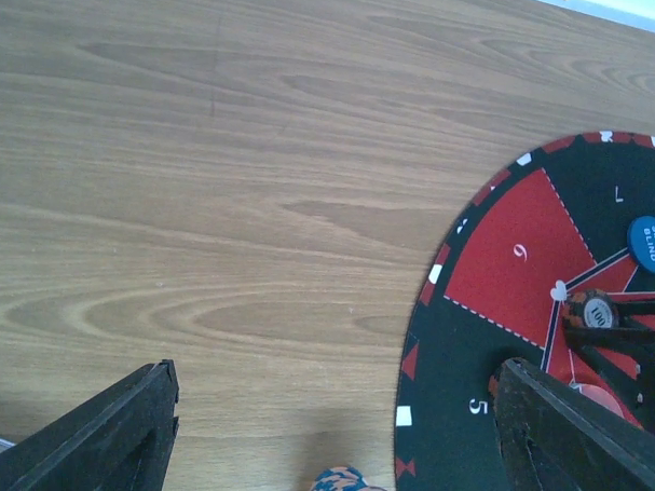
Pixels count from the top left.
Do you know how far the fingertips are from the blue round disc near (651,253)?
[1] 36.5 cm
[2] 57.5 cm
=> 1
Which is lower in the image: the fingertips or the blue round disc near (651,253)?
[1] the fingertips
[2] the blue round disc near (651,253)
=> 1
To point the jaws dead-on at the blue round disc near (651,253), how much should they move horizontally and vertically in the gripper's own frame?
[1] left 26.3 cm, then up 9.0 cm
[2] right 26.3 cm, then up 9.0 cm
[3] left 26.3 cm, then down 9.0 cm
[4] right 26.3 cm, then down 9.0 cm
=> 4
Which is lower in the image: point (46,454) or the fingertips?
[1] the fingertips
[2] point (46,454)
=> 2
